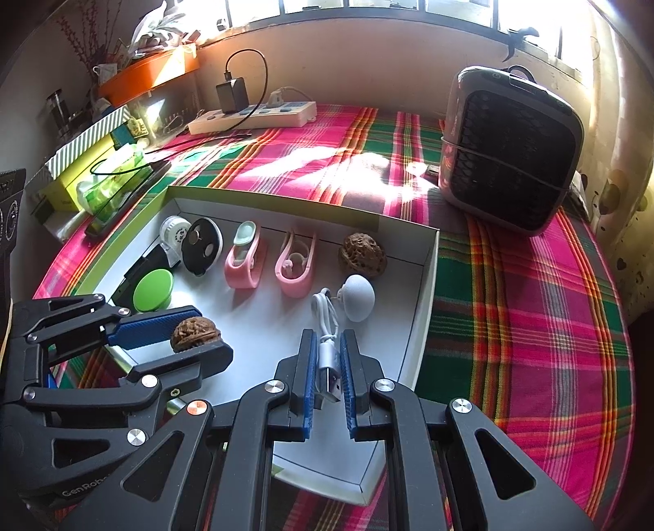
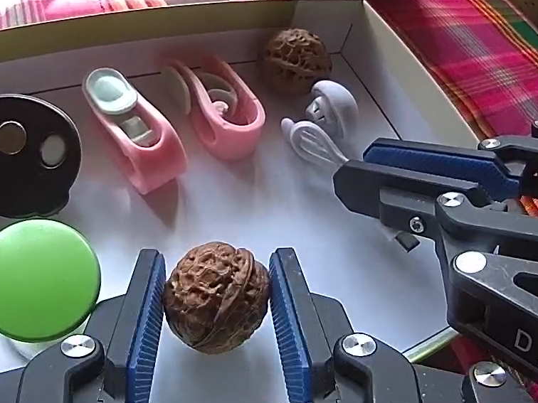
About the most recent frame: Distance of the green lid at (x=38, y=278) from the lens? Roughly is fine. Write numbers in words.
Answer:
Ten centimetres.
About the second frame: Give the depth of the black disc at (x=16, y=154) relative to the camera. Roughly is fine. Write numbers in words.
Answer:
Thirteen centimetres.
